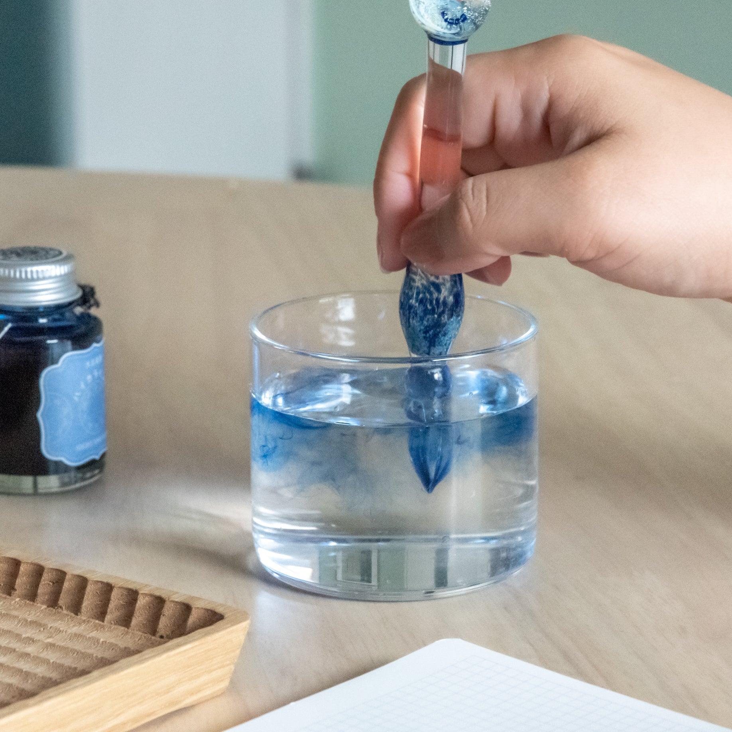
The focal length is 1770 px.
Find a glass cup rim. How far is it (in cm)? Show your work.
Location: (387, 358)
Edge pixels: (250, 331), (534, 336)
Span in the image = √((534 − 250)² + (336 − 331)²) = 284 px
Actual span ≈ 7.1 cm
Depth = focal length × actual span ÷ span in the image = 1770 × 7.1 ÷ 284 = 44.2 cm
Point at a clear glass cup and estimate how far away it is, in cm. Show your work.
Location: (392, 449)
Edge pixels: (274, 307), (500, 579)
Span in the image = √((500 − 274)² + (579 − 307)²) = 354 px
Actual span ≈ 8.8 cm
Depth = focal length × actual span ÷ span in the image = 1770 × 8.8 ÷ 354 = 44.0 cm
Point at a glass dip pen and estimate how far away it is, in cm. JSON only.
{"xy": [440, 169], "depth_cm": 45.6}
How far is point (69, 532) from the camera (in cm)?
48.0
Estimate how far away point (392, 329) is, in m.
0.493
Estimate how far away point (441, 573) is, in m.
0.441
